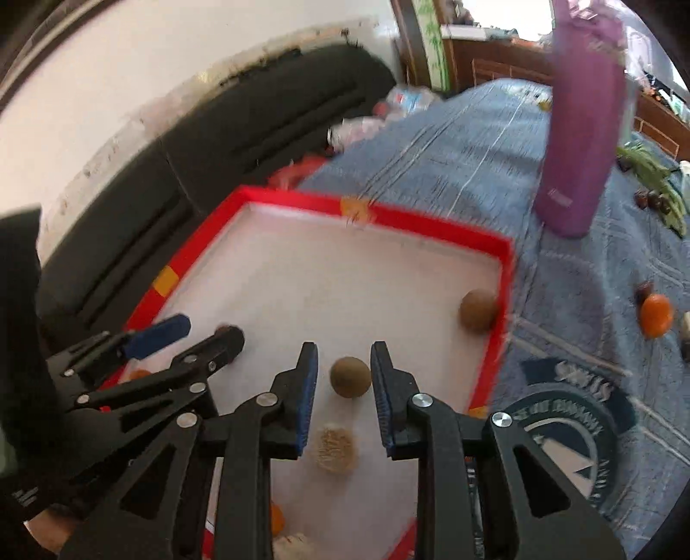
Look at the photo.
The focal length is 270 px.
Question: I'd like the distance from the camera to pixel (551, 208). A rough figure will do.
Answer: I'd say 163mm.

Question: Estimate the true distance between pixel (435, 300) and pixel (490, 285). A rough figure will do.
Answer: Approximately 41mm.

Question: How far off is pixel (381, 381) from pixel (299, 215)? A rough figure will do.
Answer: Somewhere around 189mm.

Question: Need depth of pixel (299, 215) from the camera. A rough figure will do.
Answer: 241mm, roughly.

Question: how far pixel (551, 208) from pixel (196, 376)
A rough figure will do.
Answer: Around 271mm.

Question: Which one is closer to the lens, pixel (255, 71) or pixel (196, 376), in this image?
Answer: It looks like pixel (196, 376) is nearer.

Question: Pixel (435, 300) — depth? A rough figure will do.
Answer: It's about 166mm away.

